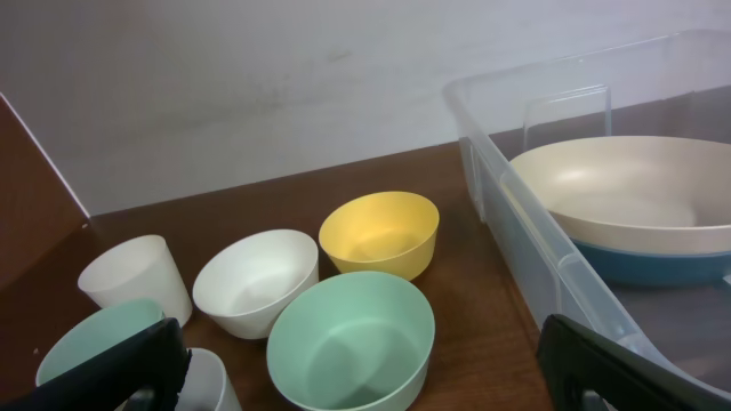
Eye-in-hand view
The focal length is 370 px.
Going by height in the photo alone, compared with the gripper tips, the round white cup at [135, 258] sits higher.
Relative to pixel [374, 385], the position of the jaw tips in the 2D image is higher.
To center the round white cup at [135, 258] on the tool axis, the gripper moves 23.0cm to the left and 13.5cm down.
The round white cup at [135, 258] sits 35.5cm from the gripper's fingertips.
